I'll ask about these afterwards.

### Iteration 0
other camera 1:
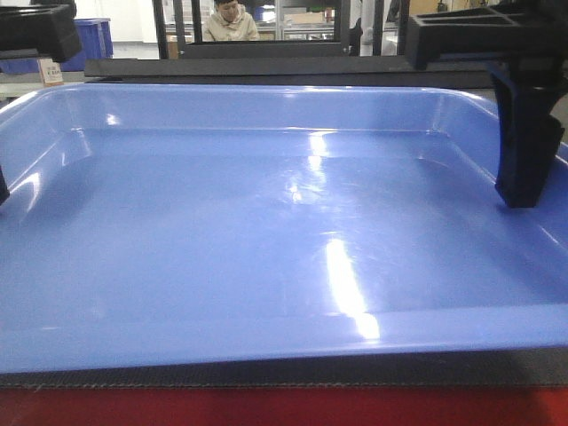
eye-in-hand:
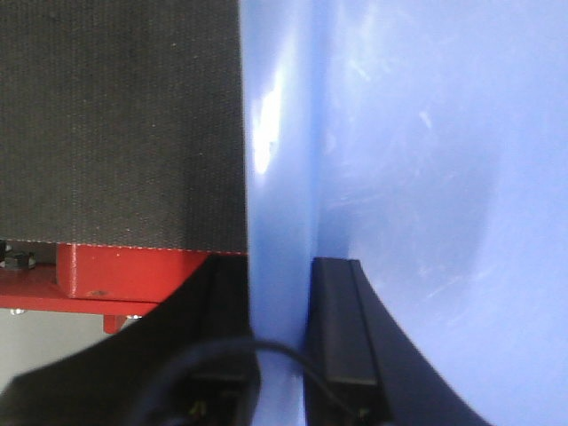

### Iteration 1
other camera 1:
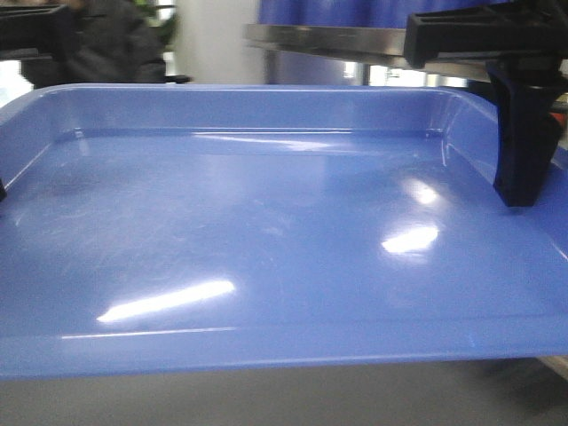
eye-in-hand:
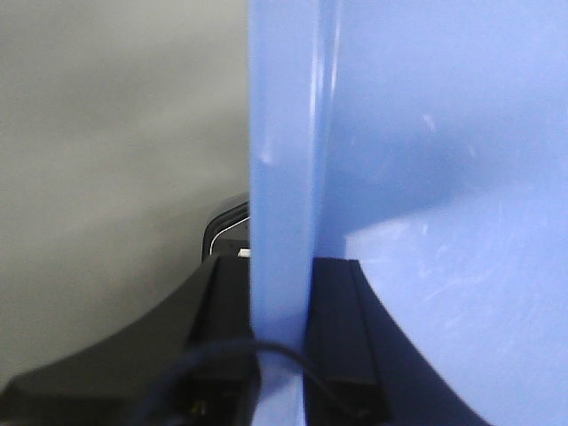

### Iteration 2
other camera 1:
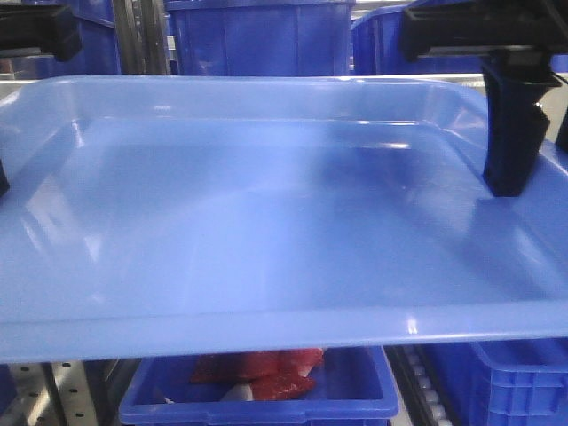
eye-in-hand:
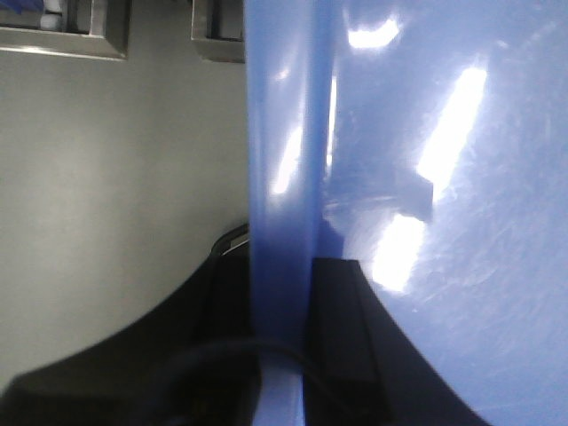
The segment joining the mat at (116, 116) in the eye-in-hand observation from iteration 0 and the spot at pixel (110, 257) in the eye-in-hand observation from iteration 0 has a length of 76 mm.
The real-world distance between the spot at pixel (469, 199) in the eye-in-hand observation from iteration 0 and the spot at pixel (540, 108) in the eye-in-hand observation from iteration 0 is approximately 33 mm.
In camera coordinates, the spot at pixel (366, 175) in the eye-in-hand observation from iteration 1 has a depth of 128 mm.
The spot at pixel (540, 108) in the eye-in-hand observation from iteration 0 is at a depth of 132 mm.
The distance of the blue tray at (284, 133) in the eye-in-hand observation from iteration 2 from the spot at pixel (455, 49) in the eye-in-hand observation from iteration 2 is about 63 mm.
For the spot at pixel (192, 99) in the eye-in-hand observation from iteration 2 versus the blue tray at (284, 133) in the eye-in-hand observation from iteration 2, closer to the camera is the blue tray at (284, 133) in the eye-in-hand observation from iteration 2.
